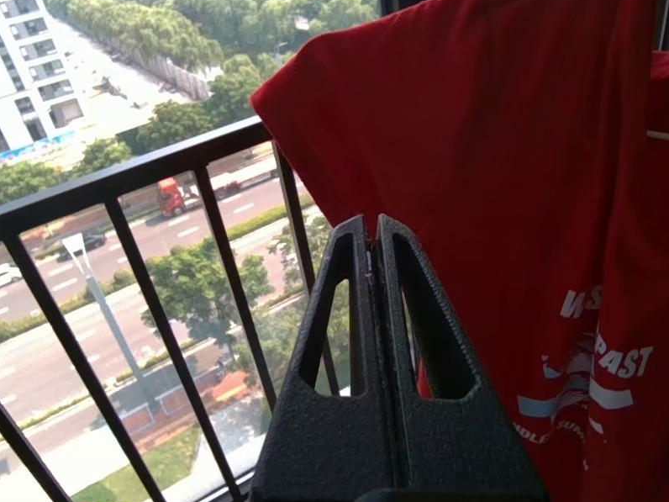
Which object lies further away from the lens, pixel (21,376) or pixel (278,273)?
pixel (278,273)

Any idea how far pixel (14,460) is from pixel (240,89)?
635 mm

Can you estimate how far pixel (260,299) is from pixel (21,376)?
369 mm

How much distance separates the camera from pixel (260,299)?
917 mm

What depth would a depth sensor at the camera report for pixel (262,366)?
935 mm

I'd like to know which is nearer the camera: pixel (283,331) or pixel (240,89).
pixel (240,89)

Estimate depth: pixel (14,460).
780 mm

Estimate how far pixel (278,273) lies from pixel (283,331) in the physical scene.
107 mm

